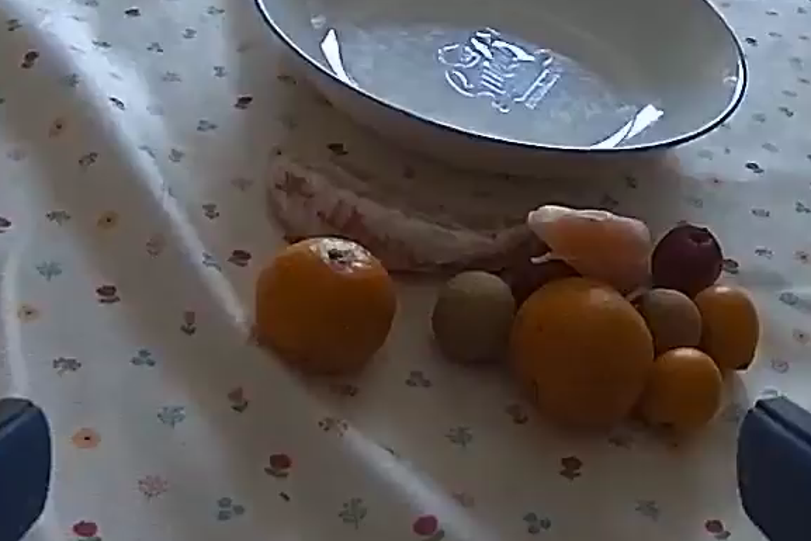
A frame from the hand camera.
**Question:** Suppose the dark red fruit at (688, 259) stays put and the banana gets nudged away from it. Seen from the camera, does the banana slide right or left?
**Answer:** left

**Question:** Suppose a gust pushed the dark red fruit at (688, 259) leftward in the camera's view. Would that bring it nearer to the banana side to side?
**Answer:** yes

